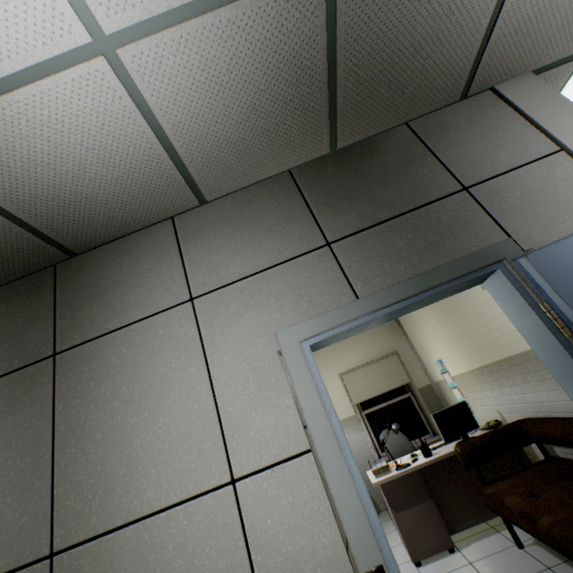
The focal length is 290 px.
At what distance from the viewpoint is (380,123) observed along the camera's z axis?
78.3 inches

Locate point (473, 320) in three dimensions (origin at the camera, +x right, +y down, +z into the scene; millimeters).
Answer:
(2298, 413, 3527)

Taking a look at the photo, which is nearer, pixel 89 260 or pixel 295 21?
pixel 295 21

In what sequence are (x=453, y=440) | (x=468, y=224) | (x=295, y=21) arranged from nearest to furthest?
1. (x=295, y=21)
2. (x=468, y=224)
3. (x=453, y=440)

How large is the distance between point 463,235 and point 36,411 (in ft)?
8.75

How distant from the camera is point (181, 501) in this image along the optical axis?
1.35 m

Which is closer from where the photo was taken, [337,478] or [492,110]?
[337,478]

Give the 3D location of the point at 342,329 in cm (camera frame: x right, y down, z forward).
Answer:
(30, 23, 154)

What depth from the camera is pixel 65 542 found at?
1.36 meters

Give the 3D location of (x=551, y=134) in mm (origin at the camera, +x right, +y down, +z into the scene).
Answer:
(1674, -960, 1812)

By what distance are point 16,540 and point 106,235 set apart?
1.70 metres

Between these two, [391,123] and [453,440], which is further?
[453,440]

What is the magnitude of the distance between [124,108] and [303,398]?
166 cm

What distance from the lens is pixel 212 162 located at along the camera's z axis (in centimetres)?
180

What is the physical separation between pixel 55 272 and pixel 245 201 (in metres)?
1.45

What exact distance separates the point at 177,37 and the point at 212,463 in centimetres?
194

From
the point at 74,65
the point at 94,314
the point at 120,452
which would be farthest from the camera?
the point at 94,314

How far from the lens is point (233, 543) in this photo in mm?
1251

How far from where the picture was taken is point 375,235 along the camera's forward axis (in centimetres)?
176

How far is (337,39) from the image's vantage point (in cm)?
146

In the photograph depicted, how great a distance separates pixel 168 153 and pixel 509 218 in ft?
6.61

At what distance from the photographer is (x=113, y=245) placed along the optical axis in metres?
2.07

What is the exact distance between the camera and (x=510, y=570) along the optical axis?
8.48 ft
